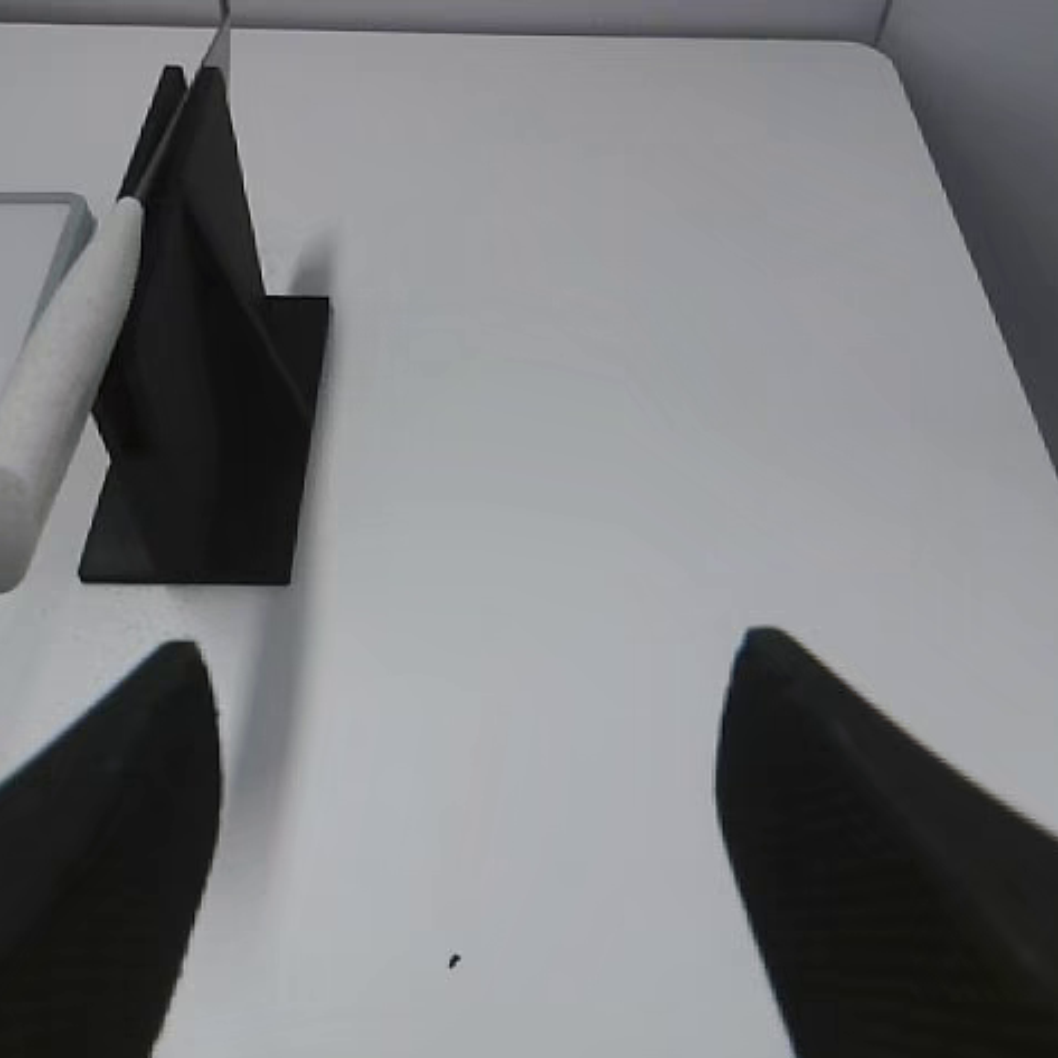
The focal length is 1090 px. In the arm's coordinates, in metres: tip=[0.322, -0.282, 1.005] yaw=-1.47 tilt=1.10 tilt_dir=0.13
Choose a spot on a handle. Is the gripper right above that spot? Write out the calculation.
Handle: pixel (12, 482)
Where the gripper would land: below the picture
Error right in the picture ≈ -0.107 m
Error up in the picture ≈ 0.105 m
Picture right, in the arm's axes = (cos(yaw), sin(yaw)) = (cos(-1.47), sin(-1.47)) = (0.101, -0.995)
Picture up, in the arm's axes = (-sin(yaw), cos(yaw)) = (0.995, 0.101)
Move = error right × picture right + error up × picture up = -0.107 × (0.101, -0.995) + 0.105 × (0.995, 0.101) = (0.094, 0.117) m
Goal = tip + move = (0.322, -0.282) + (0.094, 0.117) = (0.416, -0.165) m
Length of the move = √(0.094² + 0.117²) = 0.150 m
Lined up (within 0.02 m)? 0.150 ≥ 0.02, so no
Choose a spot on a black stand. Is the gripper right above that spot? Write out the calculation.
Black stand: pixel (204, 408)
Where the gripper would land: below the picture
Error right in the picture ≈ -0.102 m
Error up in the picture ≈ 0.218 m
Picture right, in the arm's axes = (cos(yaw), sin(yaw)) = (cos(-1.47), sin(-1.47)) = (0.101, -0.995)
Picture up, in the arm's axes = (-sin(yaw), cos(yaw)) = (0.995, 0.101)
Move = error right × picture right + error up × picture up = -0.102 × (0.101, -0.995) + 0.218 × (0.995, 0.101) = (0.207, 0.124) m
Goal = tip + move = (0.322, -0.282) + (0.207, 0.124) = (0.529, -0.158) m
Length of the move = √(0.207² + 0.124²) = 0.241 m
Lined up (within 0.02 m)? 0.241 ≥ 0.02, so no
